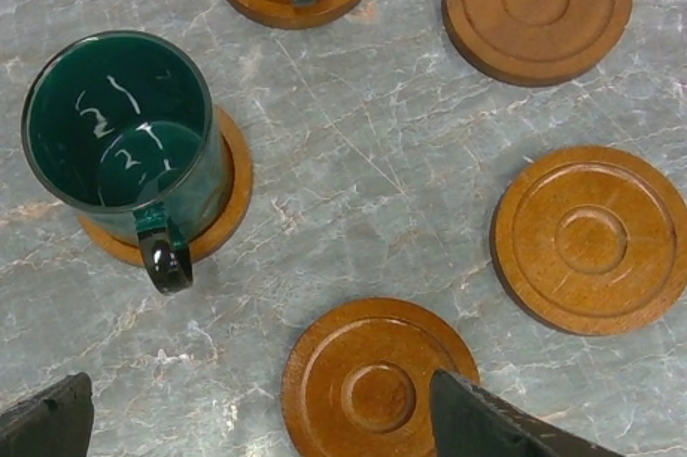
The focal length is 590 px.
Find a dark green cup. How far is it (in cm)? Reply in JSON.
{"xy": [119, 121], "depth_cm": 32.9}
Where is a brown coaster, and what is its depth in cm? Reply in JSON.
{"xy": [355, 386], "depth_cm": 32.6}
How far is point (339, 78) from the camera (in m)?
0.360
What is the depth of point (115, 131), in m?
0.335
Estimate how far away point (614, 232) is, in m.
0.329
